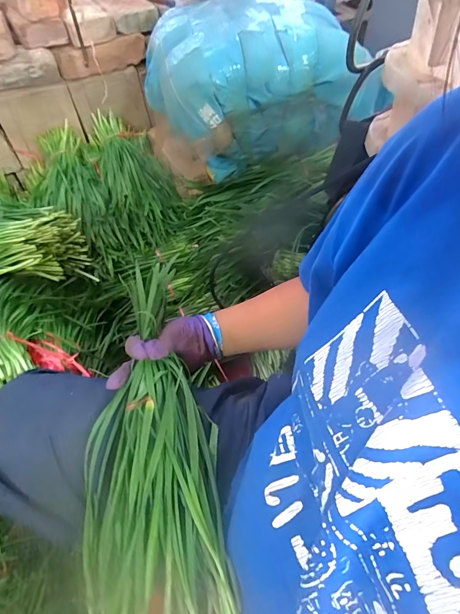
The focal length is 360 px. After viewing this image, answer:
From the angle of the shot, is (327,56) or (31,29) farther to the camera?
(31,29)

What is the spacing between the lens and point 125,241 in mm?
899

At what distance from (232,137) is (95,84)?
1.601 ft

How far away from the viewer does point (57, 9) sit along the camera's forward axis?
96.6 centimetres

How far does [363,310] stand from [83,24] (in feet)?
3.53

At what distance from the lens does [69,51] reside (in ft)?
3.23

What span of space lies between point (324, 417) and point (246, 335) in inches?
10.24

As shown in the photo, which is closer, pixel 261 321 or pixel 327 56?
pixel 261 321

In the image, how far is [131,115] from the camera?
1156 millimetres

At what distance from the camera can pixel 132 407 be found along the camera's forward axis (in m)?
0.37

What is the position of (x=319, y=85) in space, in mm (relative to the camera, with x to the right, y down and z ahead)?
(193, -470, 797)

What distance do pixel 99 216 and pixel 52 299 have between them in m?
0.26

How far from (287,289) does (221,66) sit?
541 millimetres

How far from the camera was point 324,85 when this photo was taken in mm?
801

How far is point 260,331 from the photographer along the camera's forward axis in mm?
478

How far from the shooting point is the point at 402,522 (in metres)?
0.17

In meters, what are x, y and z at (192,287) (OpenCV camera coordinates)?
(-0.094, -0.047, 0.925)

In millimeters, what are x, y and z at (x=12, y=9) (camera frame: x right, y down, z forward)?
(-552, -755, 982)

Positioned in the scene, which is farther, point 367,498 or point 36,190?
point 36,190

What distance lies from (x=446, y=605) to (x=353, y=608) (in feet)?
0.20

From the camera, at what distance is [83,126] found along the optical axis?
1118 millimetres

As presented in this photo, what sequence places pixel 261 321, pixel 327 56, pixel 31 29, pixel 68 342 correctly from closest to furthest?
pixel 261 321 → pixel 68 342 → pixel 327 56 → pixel 31 29

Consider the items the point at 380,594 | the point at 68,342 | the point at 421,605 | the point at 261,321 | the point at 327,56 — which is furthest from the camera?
the point at 327,56
